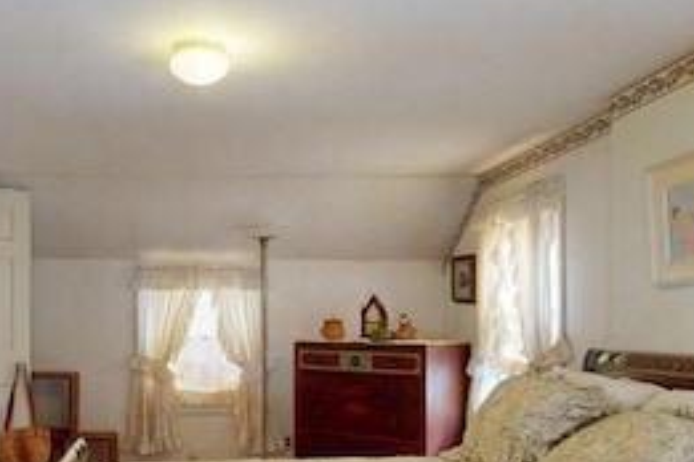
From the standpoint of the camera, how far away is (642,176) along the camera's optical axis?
10.7 ft

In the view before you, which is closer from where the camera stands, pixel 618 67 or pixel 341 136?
pixel 618 67

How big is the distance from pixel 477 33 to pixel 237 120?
130 centimetres

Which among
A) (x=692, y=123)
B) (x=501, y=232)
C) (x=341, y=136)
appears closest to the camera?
(x=692, y=123)

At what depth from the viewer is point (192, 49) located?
8.04 ft

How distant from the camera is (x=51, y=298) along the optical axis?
17.0 feet

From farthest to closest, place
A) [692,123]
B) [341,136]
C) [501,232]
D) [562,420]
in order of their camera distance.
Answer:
1. [501,232]
2. [341,136]
3. [692,123]
4. [562,420]

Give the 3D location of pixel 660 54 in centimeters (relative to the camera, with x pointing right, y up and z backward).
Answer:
(109, 61, -298)

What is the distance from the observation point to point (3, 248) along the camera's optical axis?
4350mm

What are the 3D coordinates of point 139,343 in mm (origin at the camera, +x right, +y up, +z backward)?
(-1545, -839, -5237)

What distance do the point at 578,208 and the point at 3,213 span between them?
328 cm

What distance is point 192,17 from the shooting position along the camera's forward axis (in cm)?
234

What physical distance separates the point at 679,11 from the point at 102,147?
2.64m

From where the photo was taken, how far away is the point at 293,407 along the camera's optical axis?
526 centimetres

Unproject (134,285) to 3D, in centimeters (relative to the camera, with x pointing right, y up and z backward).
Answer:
(-159, -41, -530)

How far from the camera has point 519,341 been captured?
4.29 m

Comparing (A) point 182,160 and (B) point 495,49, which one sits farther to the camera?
(A) point 182,160

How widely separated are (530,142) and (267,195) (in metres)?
1.68

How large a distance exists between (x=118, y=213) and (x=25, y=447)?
1.67 metres

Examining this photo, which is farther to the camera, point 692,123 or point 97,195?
point 97,195

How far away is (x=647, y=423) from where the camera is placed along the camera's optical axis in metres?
2.14

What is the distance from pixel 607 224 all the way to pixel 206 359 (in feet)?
9.89

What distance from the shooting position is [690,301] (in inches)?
117
